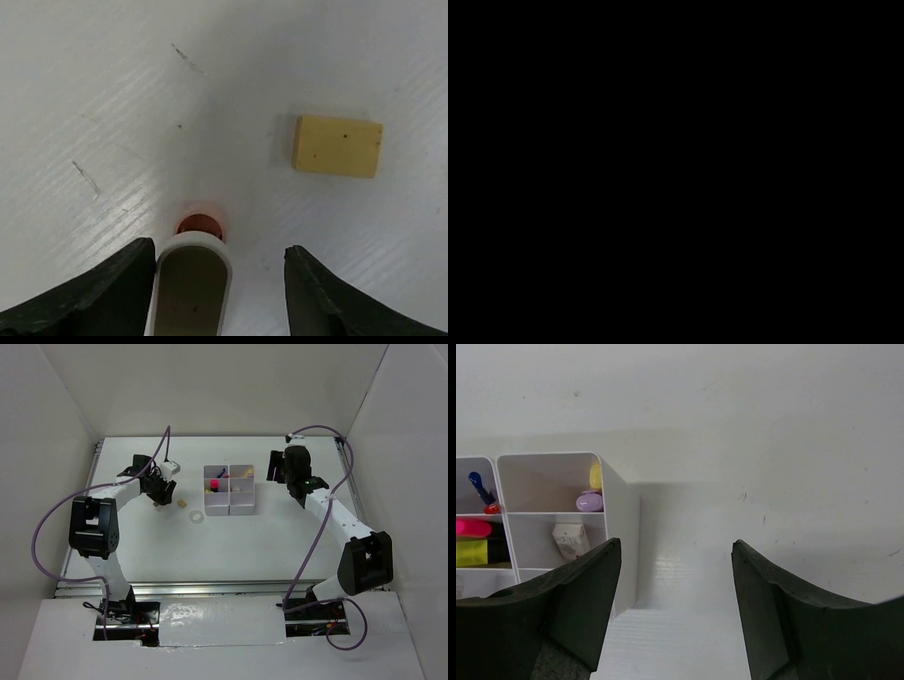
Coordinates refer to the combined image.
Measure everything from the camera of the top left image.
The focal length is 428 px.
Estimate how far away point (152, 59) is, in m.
0.170
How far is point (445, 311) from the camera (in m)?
0.196
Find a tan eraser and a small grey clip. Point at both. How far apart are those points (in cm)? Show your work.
Tan eraser: pixel (337, 145), depth: about 16.7 cm
Small grey clip: pixel (192, 306), depth: about 15.5 cm
Difference in the image plane: about 8.2 cm
Depth difference = 16.7 - 15.5 = 1.2 cm
Total distance = sqrt(difference in the image plane^2 + depth difference^2) = sqrt(8.2^2 + 1.2^2) = 8.3 cm
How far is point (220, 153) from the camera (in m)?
0.179
